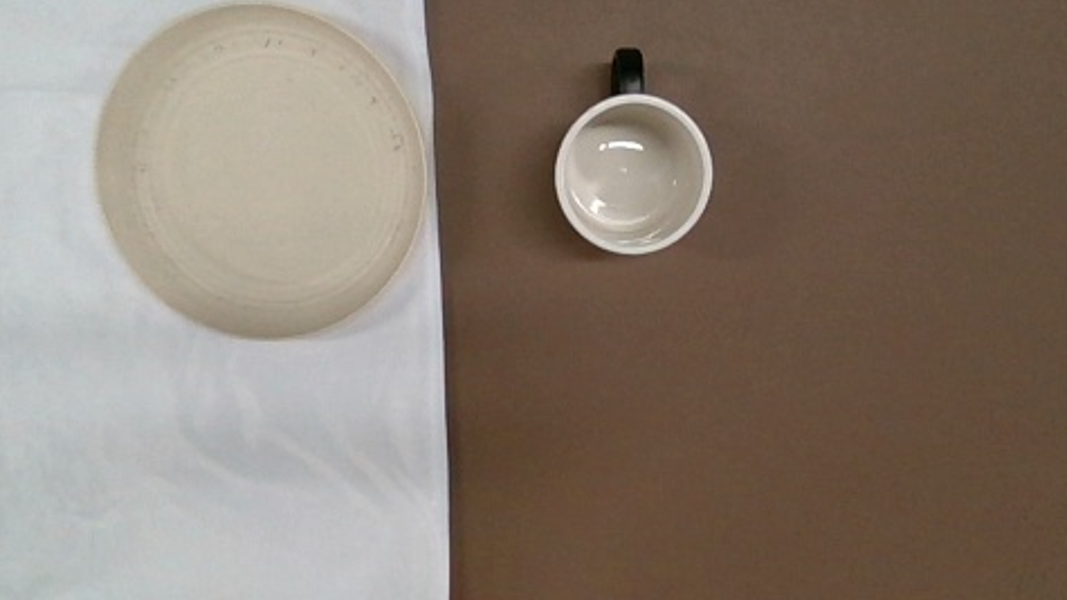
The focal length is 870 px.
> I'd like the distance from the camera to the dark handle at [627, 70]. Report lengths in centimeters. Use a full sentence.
In camera coordinates, the dark handle at [627, 70] has a depth of 56.7 cm.
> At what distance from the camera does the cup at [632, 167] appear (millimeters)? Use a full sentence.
The range from the camera to the cup at [632, 167] is 603 mm.
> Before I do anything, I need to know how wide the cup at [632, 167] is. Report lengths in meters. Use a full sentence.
The real-world width of the cup at [632, 167] is close to 0.101 m.
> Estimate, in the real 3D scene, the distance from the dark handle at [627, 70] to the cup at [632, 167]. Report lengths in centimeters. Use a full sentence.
The vector from the dark handle at [627, 70] to the cup at [632, 167] has a length of 6.8 cm.
